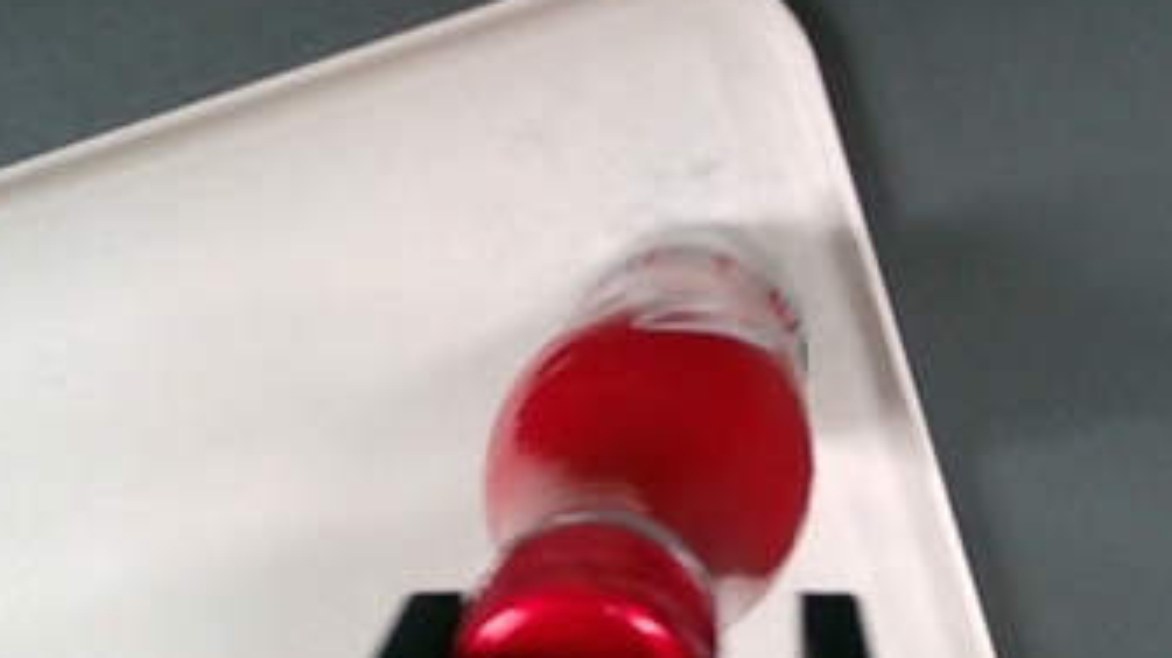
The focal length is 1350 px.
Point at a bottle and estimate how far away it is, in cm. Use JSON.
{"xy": [648, 446], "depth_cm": 18.4}
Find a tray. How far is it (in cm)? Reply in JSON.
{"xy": [57, 467], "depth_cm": 33.9}
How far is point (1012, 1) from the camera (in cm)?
30.0
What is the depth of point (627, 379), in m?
0.194
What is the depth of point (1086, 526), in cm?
31.3
